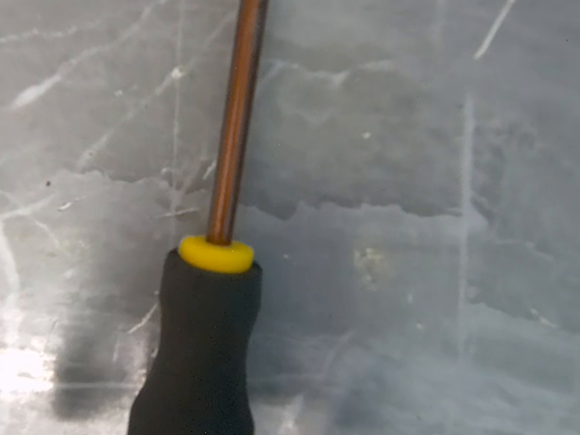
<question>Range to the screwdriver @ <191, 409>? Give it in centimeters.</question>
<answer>about 8.1 cm</answer>
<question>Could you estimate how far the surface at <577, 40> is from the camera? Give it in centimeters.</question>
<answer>about 9.1 cm</answer>
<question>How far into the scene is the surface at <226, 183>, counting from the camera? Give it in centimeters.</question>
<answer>about 8.4 cm</answer>
